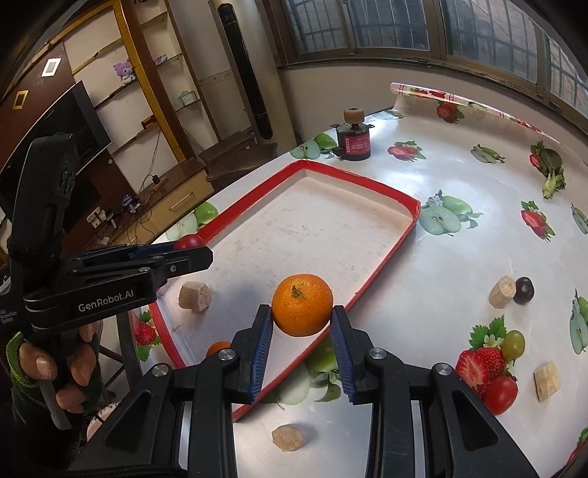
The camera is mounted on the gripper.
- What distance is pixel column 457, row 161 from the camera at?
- Around 313 mm.
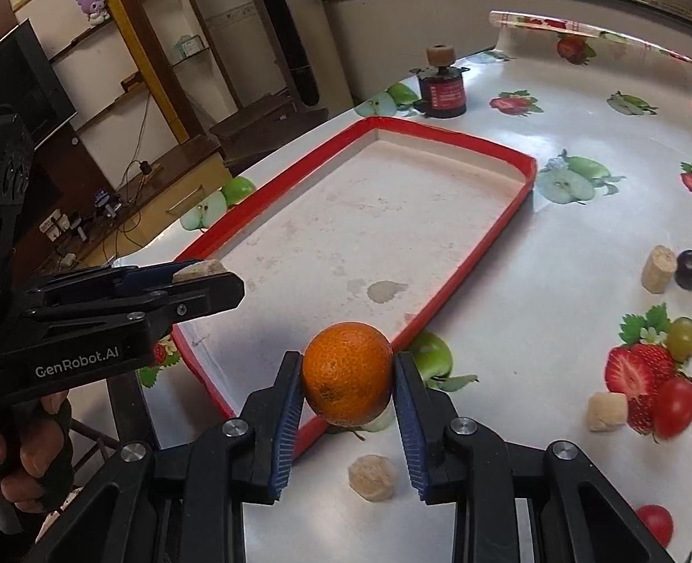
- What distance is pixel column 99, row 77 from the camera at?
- Around 1295 mm.
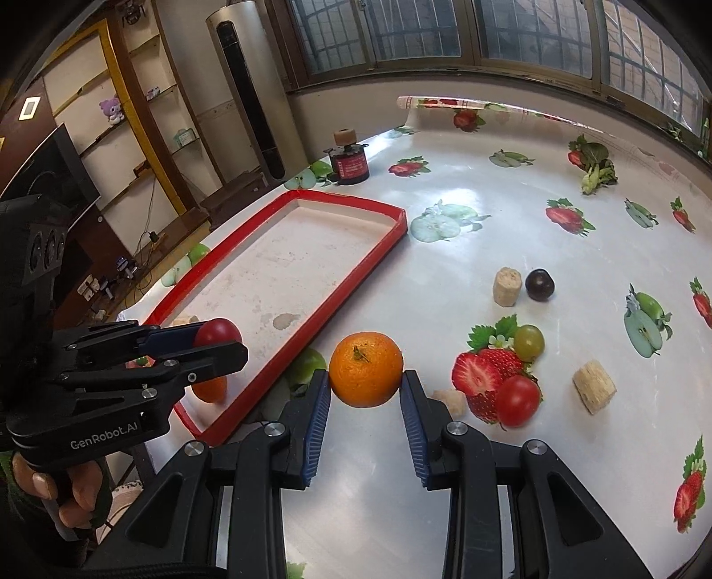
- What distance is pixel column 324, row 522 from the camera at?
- Around 141 mm.
